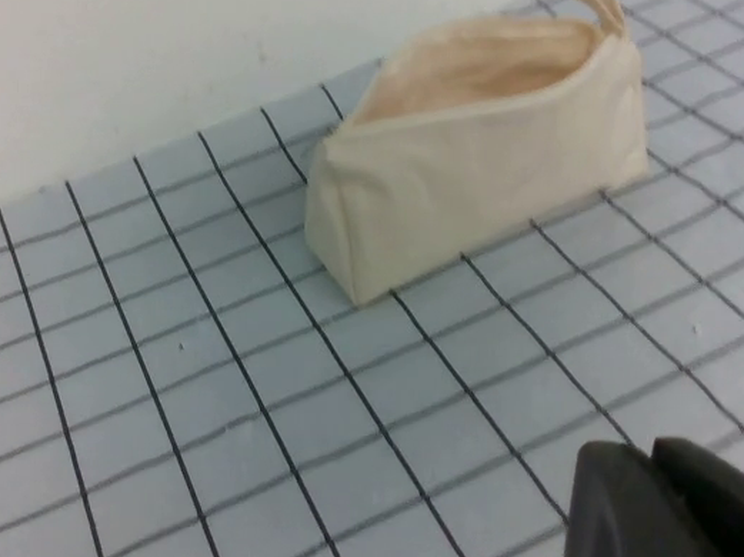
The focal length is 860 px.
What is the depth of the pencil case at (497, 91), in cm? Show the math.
Actual size: about 18.6 cm
Edges: (308, 178), (627, 33)
Apparent size = sqrt((627 - 308)^2 + (178 - 33)^2) = 350 px
Depth = focal length * actual size / apparent size = 860 * 18.6 / 350 = 45.7 cm
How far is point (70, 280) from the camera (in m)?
0.541
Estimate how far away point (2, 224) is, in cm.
58.4
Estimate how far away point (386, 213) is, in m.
0.452
